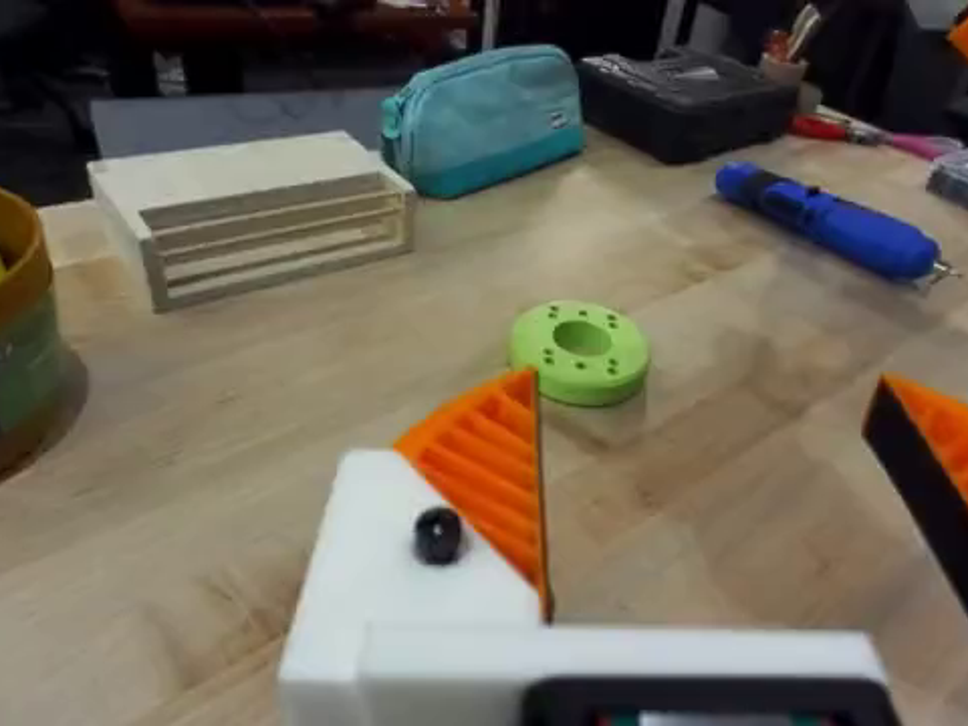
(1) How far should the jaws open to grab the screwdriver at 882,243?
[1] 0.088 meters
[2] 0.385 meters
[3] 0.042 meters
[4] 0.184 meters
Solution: 3
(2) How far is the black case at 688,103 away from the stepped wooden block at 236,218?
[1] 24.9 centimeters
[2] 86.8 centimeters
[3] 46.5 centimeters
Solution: 3
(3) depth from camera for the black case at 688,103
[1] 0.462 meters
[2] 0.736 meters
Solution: 2
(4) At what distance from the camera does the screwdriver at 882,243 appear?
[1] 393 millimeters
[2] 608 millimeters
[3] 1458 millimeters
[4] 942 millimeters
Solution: 2
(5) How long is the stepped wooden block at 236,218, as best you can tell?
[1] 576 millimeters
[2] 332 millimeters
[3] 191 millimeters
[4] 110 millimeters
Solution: 3
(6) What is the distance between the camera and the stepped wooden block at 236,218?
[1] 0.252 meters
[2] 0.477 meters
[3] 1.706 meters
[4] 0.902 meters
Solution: 2
